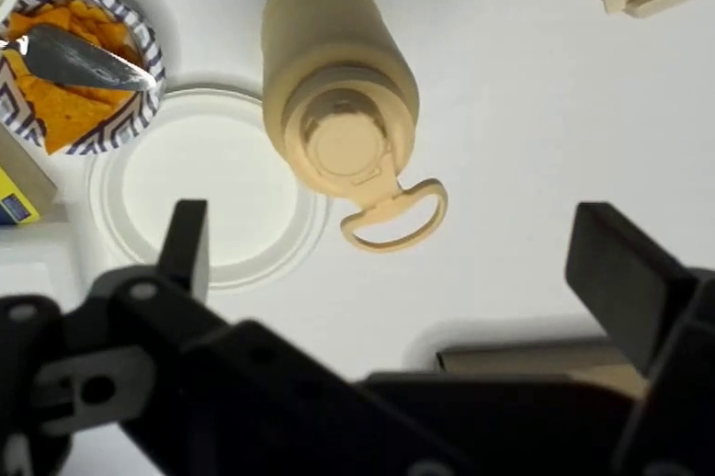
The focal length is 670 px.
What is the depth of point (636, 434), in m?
0.07
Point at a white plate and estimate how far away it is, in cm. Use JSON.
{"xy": [202, 155], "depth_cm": 61.5}
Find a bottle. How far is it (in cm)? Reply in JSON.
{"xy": [341, 102], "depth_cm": 32.8}
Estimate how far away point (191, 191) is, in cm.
63.2
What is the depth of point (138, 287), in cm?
11.5
